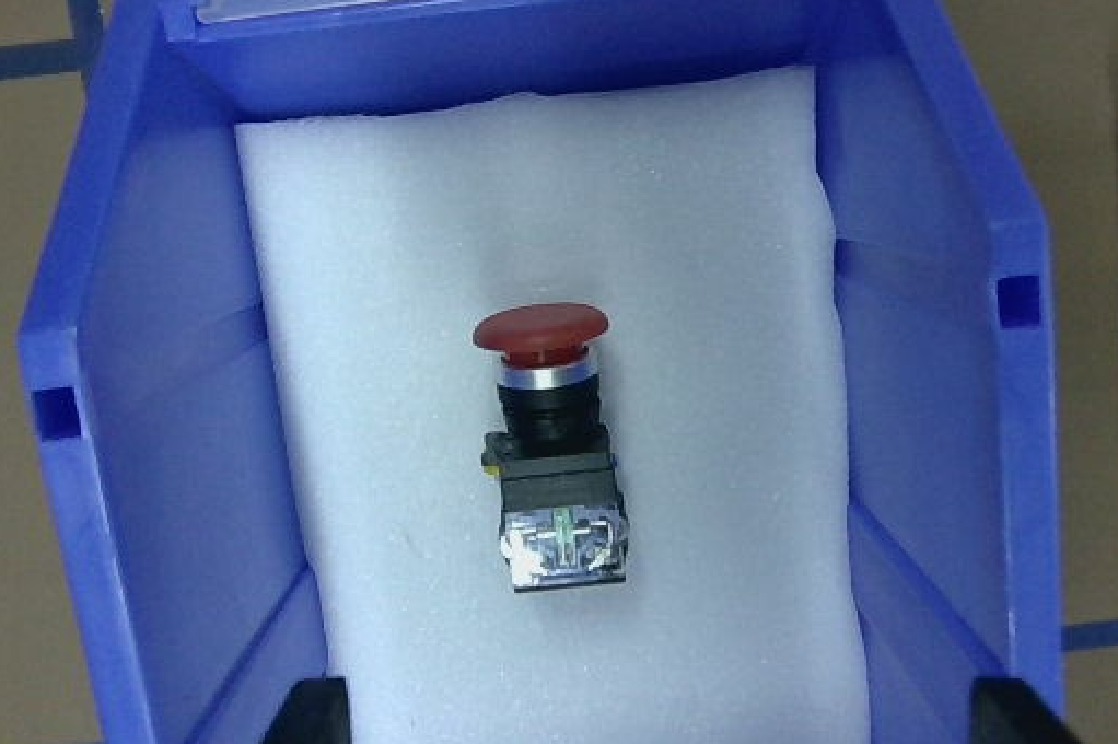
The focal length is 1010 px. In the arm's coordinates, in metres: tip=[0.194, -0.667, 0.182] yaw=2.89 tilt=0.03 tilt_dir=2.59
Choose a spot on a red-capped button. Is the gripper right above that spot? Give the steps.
Red-capped button: pixel (537, 335)
Spot straight below the gripper: (621, 459)
Error right in the image ~ -0.024 m
Error up in the image ~ 0.044 m
Image right, in the arm's axes = (cos(yaw), sin(yaw)) = (cos(2.89), sin(2.89)) = (-0.969, 0.249)
Image up, in the arm's axes = (-sin(yaw), cos(yaw)) = (-0.249, -0.969)
Move = error right * image right + error up * image up = -0.024 * (-0.969, 0.249) + 0.044 * (-0.249, -0.969) = (0.012, -0.049) m
Goal = tip + move = (0.194, -0.667) + (0.012, -0.049) = (0.206, -0.716) m
Length of the move = sqrt(0.012**2 + (-0.049)**2) = 0.050 m
Lined up (within 0.02 m)? 0.050 >= 0.02, so no
